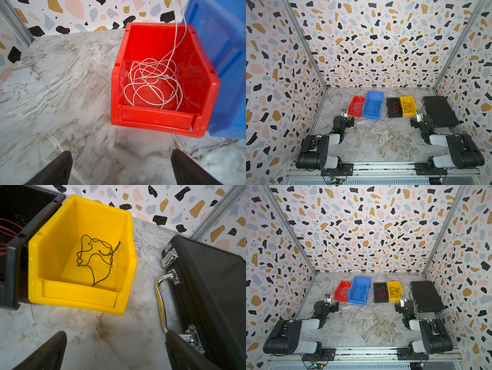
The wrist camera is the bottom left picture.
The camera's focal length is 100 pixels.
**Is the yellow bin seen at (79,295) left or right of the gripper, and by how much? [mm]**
left by 47 millimetres

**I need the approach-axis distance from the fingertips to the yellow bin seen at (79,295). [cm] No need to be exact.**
4 centimetres

